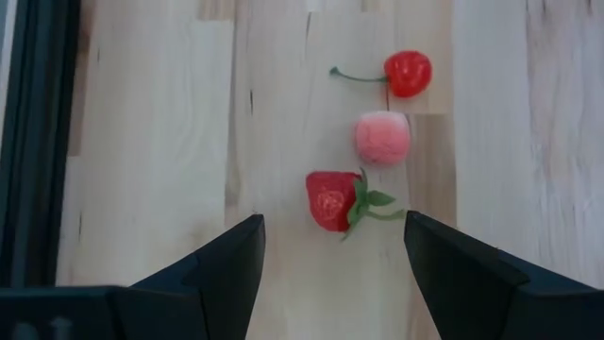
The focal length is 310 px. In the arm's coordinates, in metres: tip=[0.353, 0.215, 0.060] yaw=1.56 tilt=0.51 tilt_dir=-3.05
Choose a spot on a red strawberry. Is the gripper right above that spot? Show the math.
Red strawberry: pixel (332, 200)
Where the gripper would land: (330, 225)
Offset right in the picture ~ 0.001 m
Offset up in the picture ~ 0.011 m
Picture right, in the arm's axes = (cos(yaw), sin(yaw)) = (cos(1.56), sin(1.56)) = (0.011, 1.000)
Picture up, in the arm's axes = (-sin(yaw), cos(yaw)) = (-1.000, 0.011)
Move = offset right * picture right + offset up * picture up = 0.001 * (0.011, 1.000) + 0.011 * (-1.000, 0.011) = (-0.011, 0.001) m
New position = tip + move = (0.353, 0.215) + (-0.011, 0.001) = (0.342, 0.216) m
Distance to move = sqrt((-0.011)**2 + 0.001**2) = 0.011 m
Lined up (within 0.02 m)? 0.011 < 0.02, so yes
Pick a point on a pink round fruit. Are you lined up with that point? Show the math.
Pink round fruit: pixel (382, 138)
Where the gripper would land: (330, 225)
Offset right in the picture ~ 0.027 m
Offset up in the picture ~ 0.043 m
Picture right, in the arm's axes = (cos(yaw), sin(yaw)) = (cos(1.56), sin(1.56)) = (0.011, 1.000)
Picture up, in the arm's axes = (-sin(yaw), cos(yaw)) = (-1.000, 0.011)
Move = offset right * picture right + offset up * picture up = 0.027 * (0.011, 1.000) + 0.043 * (-1.000, 0.011) = (-0.043, 0.027) m
New position = tip + move = (0.353, 0.215) + (-0.043, 0.027) = (0.310, 0.242) m
Distance to move = sqrt((-0.043)**2 + 0.027**2) = 0.051 m
Lined up (within 0.02 m)? 0.051 >= 0.02, so no
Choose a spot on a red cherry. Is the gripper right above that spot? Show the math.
Red cherry: pixel (408, 74)
Where the gripper would land: (330, 225)
Offset right in the picture ~ 0.042 m
Offset up in the picture ~ 0.078 m
Picture right, in the arm's axes = (cos(yaw), sin(yaw)) = (cos(1.56), sin(1.56)) = (0.011, 1.000)
Picture up, in the arm's axes = (-sin(yaw), cos(yaw)) = (-1.000, 0.011)
Move = offset right * picture right + offset up * picture up = 0.042 * (0.011, 1.000) + 0.078 * (-1.000, 0.011) = (-0.078, 0.043) m
New position = tip + move = (0.353, 0.215) + (-0.078, 0.043) = (0.275, 0.258) m
Distance to move = sqrt((-0.078)**2 + 0.043**2) = 0.089 m
Lined up (within 0.02 m)? 0.089 >= 0.02, so no
